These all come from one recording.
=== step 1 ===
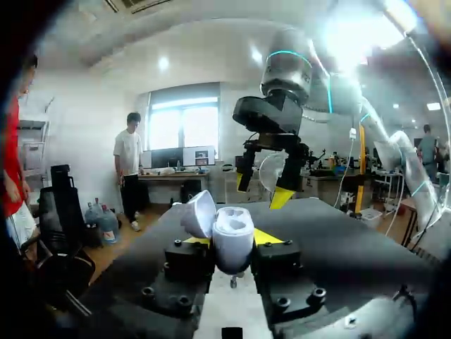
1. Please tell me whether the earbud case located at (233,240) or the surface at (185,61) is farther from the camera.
The surface at (185,61)
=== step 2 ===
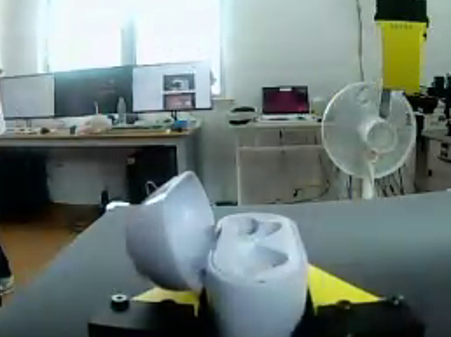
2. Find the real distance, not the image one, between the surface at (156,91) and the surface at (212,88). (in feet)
Approx. 1.3 feet
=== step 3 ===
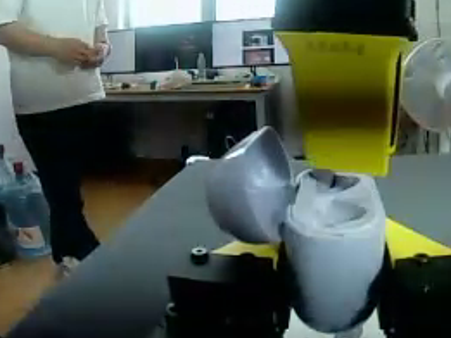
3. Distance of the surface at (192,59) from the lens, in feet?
Approx. 8.4 feet
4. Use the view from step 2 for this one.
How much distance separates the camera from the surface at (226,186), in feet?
Approx. 9.0 feet
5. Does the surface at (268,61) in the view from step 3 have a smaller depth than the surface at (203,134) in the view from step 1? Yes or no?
Yes
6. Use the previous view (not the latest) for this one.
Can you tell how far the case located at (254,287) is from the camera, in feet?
Approx. 0.3 feet
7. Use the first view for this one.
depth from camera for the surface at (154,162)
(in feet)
Approx. 8.0 feet
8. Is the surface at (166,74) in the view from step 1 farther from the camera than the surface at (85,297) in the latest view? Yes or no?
Yes
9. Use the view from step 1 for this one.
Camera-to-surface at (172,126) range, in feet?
Approx. 9.4 feet
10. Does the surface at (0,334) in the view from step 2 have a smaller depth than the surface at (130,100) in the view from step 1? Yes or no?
Yes
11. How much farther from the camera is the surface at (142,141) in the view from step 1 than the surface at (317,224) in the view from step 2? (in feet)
7.3 feet
